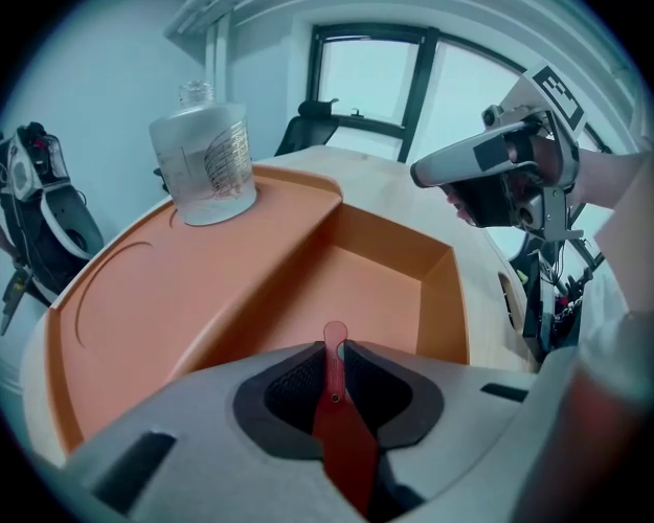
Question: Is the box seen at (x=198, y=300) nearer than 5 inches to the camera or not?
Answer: Yep.

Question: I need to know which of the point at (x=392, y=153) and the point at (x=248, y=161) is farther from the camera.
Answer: point at (x=392, y=153)

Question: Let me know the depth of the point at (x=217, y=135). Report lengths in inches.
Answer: 2.5

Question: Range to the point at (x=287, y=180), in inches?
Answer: 5.8

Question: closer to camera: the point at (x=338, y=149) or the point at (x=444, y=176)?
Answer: point at (x=444, y=176)

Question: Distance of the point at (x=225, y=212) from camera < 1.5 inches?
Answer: Nope.

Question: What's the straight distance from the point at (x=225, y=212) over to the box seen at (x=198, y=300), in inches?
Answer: 2.5

